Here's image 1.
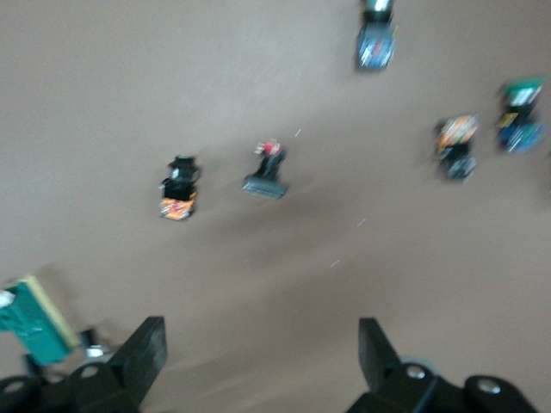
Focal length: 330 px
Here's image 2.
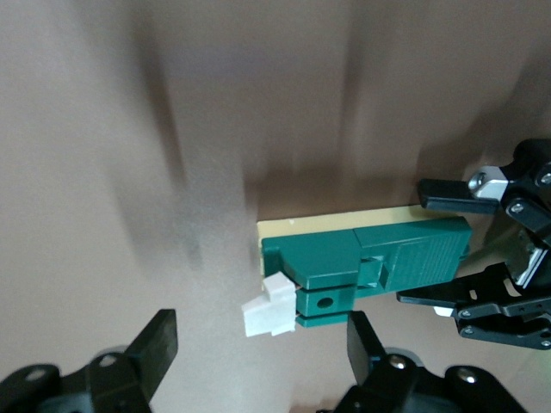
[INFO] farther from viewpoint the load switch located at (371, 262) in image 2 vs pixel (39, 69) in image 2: the load switch located at (371, 262) in image 2
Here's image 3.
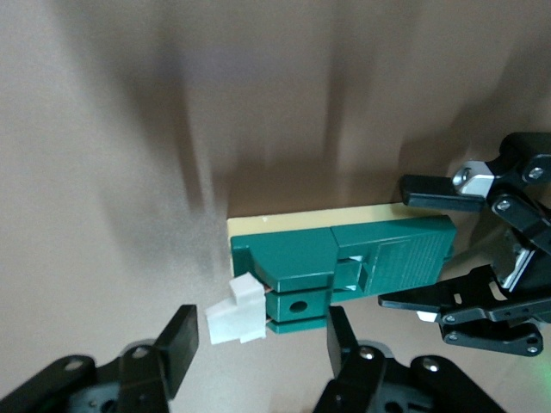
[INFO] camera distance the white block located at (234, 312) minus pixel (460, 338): -66mm
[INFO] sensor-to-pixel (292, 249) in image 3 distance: 162mm
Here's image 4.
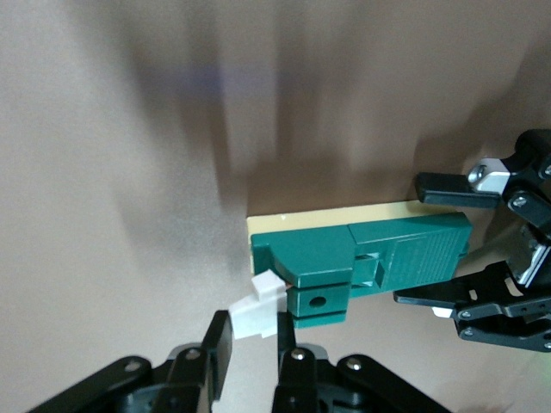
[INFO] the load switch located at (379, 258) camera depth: 179mm
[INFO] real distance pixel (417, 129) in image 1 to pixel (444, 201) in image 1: 105mm
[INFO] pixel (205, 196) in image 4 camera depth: 173mm
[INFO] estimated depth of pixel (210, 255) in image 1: 454mm
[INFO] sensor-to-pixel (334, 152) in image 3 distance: 167mm
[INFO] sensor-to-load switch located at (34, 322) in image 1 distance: 442mm
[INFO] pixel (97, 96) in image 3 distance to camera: 134mm
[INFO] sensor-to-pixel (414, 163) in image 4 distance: 182mm
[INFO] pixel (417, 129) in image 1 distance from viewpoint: 414mm
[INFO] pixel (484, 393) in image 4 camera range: 379mm
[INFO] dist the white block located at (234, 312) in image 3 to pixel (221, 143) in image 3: 77mm
